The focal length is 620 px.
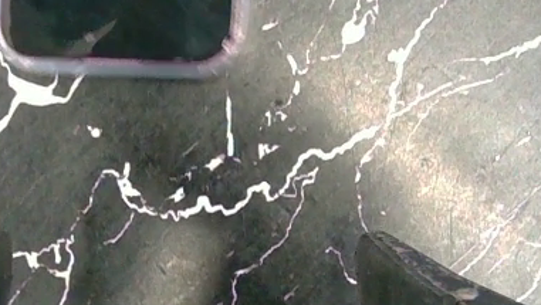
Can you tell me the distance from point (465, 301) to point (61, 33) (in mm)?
139

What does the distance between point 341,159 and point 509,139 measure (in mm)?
47

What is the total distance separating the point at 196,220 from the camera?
184 millimetres

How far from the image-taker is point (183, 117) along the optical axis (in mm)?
184

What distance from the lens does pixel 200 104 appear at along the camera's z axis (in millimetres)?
183

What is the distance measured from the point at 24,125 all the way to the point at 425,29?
0.123 m

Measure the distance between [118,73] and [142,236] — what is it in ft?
0.165

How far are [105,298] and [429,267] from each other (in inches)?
4.23

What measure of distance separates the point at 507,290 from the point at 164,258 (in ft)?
0.328

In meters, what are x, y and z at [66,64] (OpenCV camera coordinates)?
(-0.063, -0.027, 0.185)

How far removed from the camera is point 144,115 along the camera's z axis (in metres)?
0.184

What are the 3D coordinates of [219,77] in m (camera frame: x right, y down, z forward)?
(-0.016, -0.022, 0.183)

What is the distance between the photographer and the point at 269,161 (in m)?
0.183

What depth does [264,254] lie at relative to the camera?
183mm

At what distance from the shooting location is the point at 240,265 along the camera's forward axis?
0.184m

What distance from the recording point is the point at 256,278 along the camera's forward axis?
0.603 ft

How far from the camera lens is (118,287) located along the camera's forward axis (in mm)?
186

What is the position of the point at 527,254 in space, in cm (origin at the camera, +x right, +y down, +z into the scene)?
(7.2, 2.9, 18.0)
